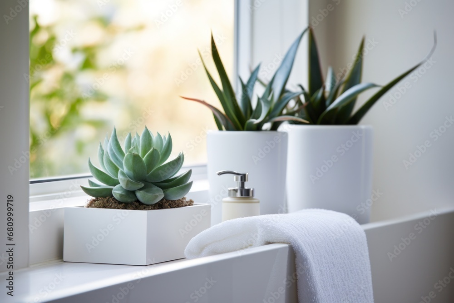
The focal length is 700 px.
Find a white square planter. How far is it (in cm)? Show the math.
Location: (131, 234)
Edge pixels: (64, 239), (209, 226)
Span in the image = √((209 − 64)² + (239 − 226)²) = 146 px
Actual span ≈ 19.9 cm
Distance = focal length × actual span ÷ span in the image = 700 × 19.9 ÷ 146 = 95.4 cm
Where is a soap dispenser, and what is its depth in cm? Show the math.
Location: (239, 199)
Edge pixels: (234, 171), (242, 217)
Span in the image = √((242 − 234)² + (217 − 171)²) = 47 px
Actual span ≈ 7.1 cm
Distance = focal length × actual span ÷ span in the image = 700 × 7.1 ÷ 47 = 105.7 cm
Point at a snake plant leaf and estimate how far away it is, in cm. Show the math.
Location: (226, 84)
Edge pixels: (211, 34), (241, 125)
Span in the image = √((241 − 211)² + (125 − 34)²) = 96 px
Actual span ≈ 15.7 cm
Distance = focal length × actual span ÷ span in the image = 700 × 15.7 ÷ 96 = 114.5 cm
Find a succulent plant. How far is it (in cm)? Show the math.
Location: (338, 91)
Edge pixels: (286, 108), (435, 47)
Span in the image = √((435 − 286)² + (108 − 47)²) = 161 px
Actual span ≈ 28.3 cm
Distance = focal length × actual span ÷ span in the image = 700 × 28.3 ÷ 161 = 123.0 cm
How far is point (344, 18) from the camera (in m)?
1.471
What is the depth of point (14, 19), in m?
0.907
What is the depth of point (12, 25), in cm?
90.6
